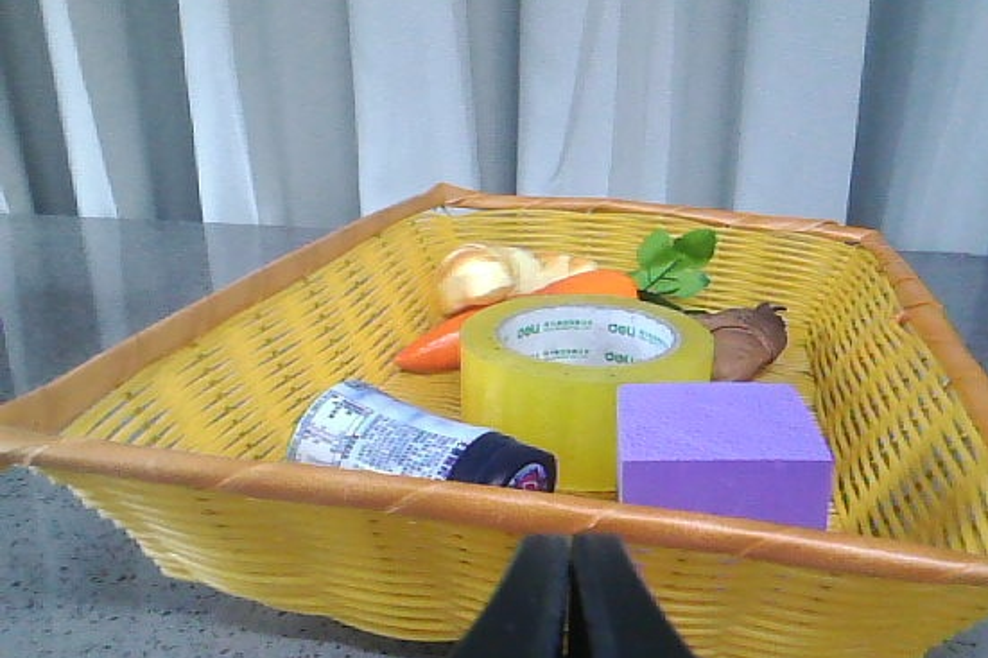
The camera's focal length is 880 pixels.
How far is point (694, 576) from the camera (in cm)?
22.2
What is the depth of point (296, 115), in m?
0.753
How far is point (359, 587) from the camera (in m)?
0.253
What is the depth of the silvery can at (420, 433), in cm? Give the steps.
True size ≈ 8.1 cm
Edges: (301, 418), (546, 450)
Size in pixels = √((546 - 301)² + (450 - 418)²) = 247 px
Distance = focal length · true size / size in pixels = 880 · 8.1 / 247 = 28.9 cm
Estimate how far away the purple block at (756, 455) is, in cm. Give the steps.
True size ≈ 6.2 cm
Edges: (617, 455), (832, 455)
Size in pixels = 832 - 617 = 215 px
Distance = focal length · true size / size in pixels = 880 · 6.2 / 215 = 25.4 cm
